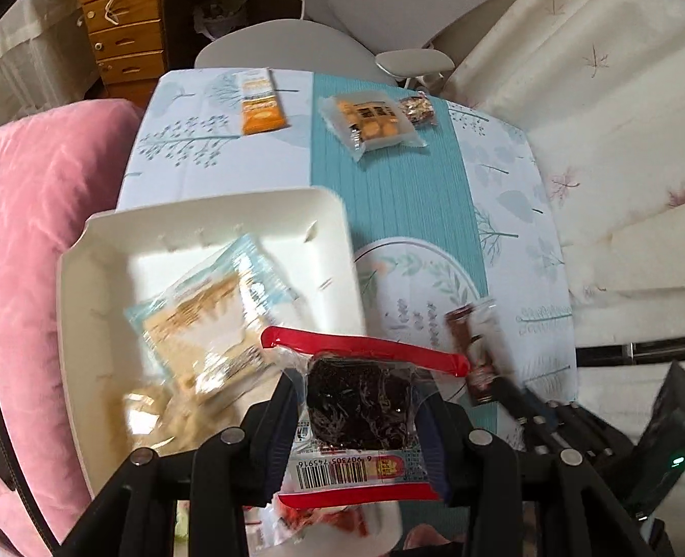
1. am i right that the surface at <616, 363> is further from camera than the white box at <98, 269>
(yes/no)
Yes.
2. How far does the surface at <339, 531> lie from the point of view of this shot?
I'd say 22.8 centimeters.
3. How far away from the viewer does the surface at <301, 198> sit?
Roughly 25.9 centimeters from the viewpoint.
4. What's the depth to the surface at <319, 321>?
Estimated at 31.0 centimeters.
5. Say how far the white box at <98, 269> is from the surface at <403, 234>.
Roughly 33.8 centimeters.
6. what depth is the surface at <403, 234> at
About 36.7 centimeters from the camera.
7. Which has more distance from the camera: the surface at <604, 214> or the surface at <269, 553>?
The surface at <604, 214>.
